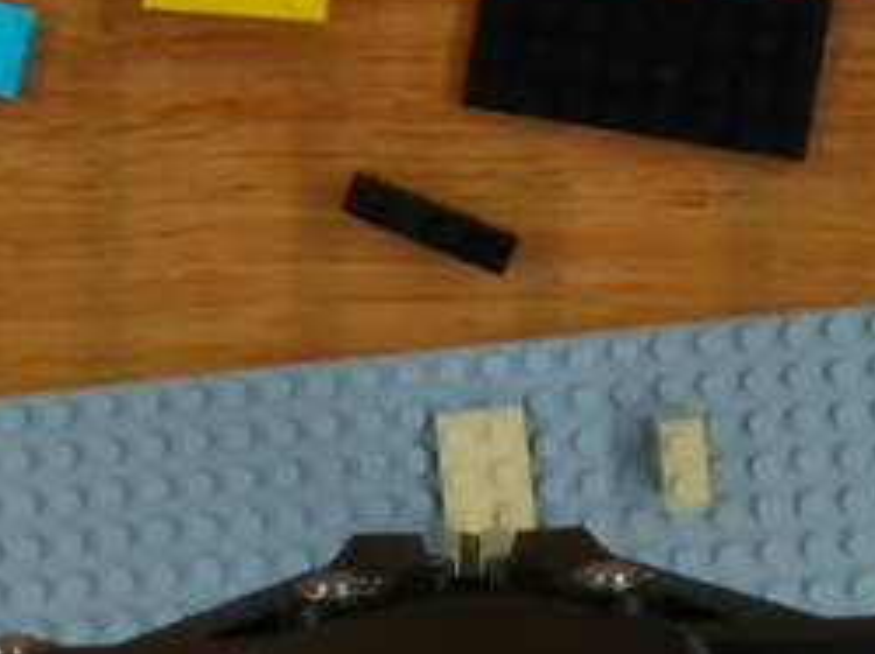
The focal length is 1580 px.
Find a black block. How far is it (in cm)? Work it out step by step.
Pixel: (652, 47)
Endpoints: (479, 20), (817, 76)
Size in pixels = √((817 − 479)² + (76 − 20)²) = 343 px
Real size ≈ 6.2 cm
Depth = focal length × real size ÷ size in pixels = 1580 × 6.2 ÷ 343 = 28.6 cm
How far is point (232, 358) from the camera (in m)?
0.292
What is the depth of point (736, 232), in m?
0.294
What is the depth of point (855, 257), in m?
0.295
